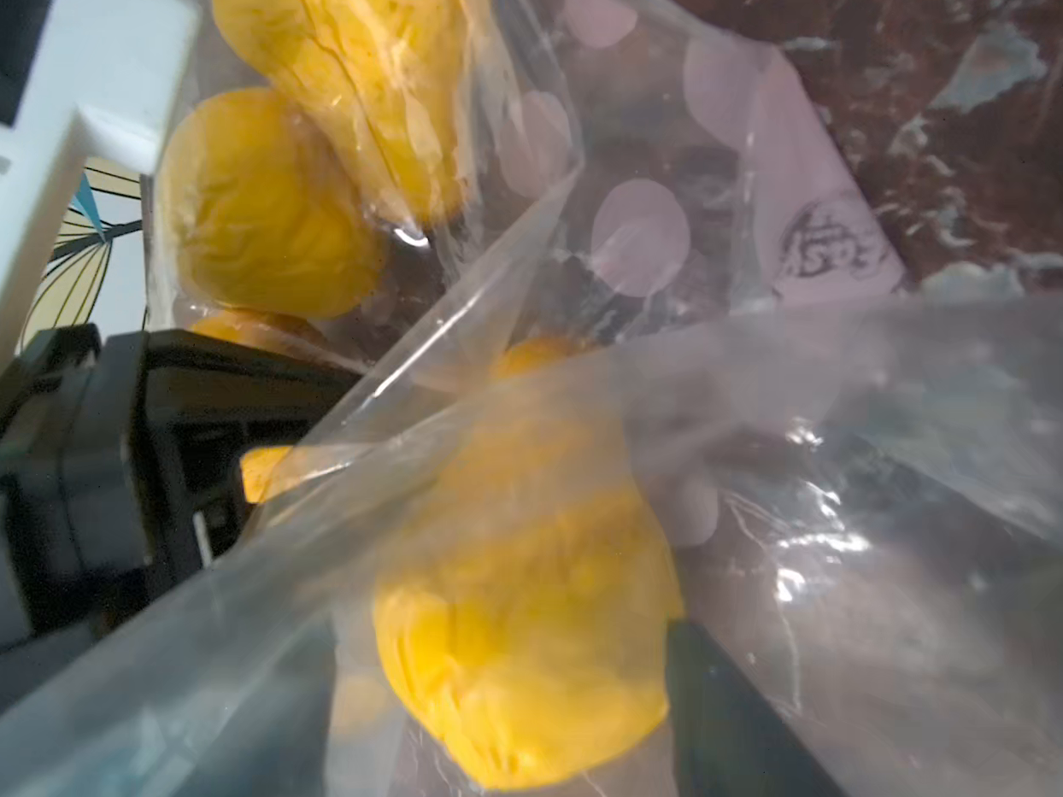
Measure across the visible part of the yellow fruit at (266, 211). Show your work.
Real span ≈ 5.0 cm
Opposite edges: (177, 263), (340, 169)
Apparent span = √((340 - 177)² + (263 - 169)²) = 188 px
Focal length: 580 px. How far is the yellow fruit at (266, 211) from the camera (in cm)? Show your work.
Distance = focal length · real span / apparent span = 580 · 5.0 / 188 = 15.4 cm
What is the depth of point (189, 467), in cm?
11.3
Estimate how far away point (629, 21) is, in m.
0.14
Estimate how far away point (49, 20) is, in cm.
9.4
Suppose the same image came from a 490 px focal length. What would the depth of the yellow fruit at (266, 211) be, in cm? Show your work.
Distance = focal length · real span / apparent span = 490 · 5.0 / 188 = 13.0 cm
